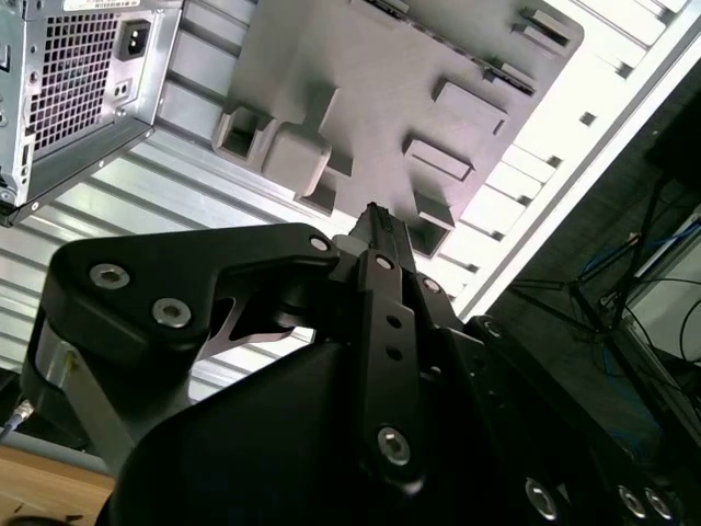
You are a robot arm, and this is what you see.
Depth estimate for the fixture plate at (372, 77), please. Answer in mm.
323mm
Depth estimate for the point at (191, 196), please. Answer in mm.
387mm
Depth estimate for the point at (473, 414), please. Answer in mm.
79mm
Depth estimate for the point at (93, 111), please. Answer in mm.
278mm
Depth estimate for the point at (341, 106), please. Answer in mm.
334mm
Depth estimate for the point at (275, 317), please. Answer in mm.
109mm
